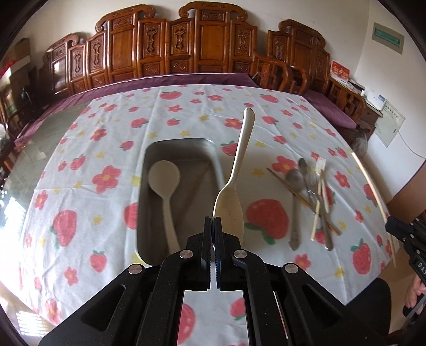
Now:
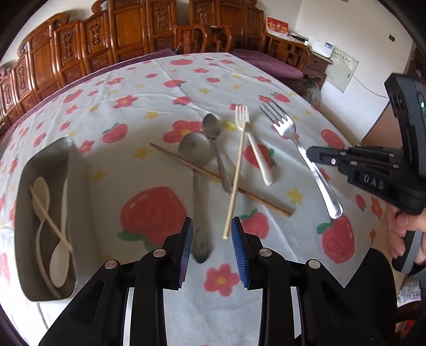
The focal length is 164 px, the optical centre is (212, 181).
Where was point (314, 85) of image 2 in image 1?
[363, 135]
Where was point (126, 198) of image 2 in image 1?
[250, 201]
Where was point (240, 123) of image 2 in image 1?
[318, 169]
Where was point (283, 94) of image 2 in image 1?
[343, 149]
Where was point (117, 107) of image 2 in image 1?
[228, 126]
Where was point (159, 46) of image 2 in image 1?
[237, 68]
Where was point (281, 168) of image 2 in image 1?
[338, 206]
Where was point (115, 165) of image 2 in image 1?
[238, 175]
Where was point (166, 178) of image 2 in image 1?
[277, 195]
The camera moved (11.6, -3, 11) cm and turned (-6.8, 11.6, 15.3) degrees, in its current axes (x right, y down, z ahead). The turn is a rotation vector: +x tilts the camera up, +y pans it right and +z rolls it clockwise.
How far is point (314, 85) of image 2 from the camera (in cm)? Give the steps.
Match in image 1: (363, 135)
Lens distortion: too large to triangulate
Estimated depth ~ 121.3 cm
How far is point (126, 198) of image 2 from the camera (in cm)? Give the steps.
Match in image 1: (250, 201)
Lens distortion: too large to triangulate
Estimated depth ~ 17.9 cm
